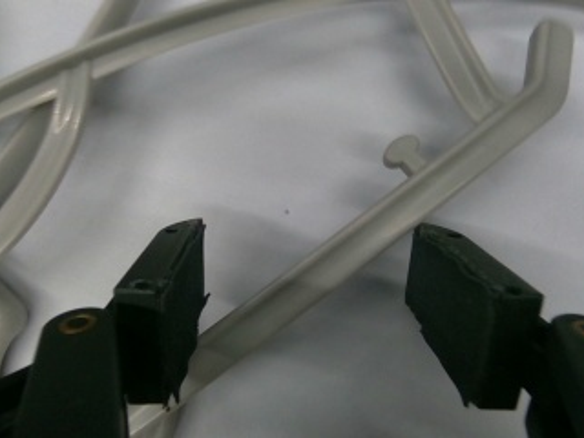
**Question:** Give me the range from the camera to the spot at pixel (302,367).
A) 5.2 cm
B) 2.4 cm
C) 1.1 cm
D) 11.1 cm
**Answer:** D) 11.1 cm

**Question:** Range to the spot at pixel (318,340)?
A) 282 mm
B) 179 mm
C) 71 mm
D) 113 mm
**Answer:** D) 113 mm

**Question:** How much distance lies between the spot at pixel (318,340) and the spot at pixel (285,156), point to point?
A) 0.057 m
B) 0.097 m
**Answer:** A) 0.057 m

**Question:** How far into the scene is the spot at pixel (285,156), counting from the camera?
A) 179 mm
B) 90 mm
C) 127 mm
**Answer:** C) 127 mm

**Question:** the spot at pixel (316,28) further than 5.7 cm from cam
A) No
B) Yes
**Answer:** B) Yes

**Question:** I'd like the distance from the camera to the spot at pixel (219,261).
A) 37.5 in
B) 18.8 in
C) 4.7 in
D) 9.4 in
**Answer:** C) 4.7 in

